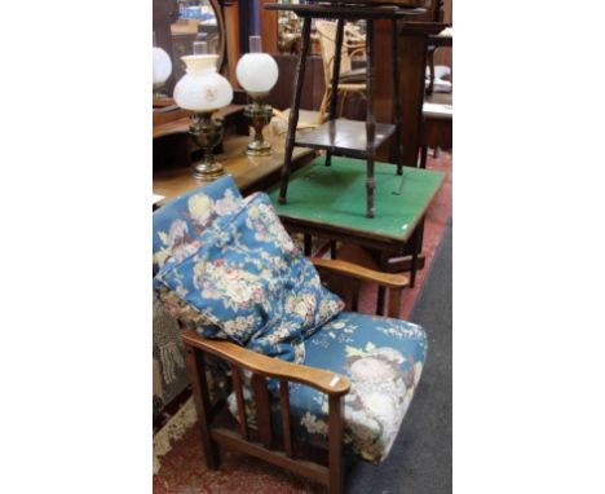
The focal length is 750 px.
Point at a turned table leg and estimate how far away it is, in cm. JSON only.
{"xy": [371, 120], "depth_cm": 260.9}
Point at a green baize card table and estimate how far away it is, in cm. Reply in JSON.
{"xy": [348, 207], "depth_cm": 279.9}
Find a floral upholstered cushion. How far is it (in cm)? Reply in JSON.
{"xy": [371, 382], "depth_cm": 229.9}
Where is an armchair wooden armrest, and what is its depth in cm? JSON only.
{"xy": [270, 365], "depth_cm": 215.9}
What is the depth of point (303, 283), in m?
2.53
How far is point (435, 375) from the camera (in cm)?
299.0
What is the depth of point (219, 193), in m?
2.50
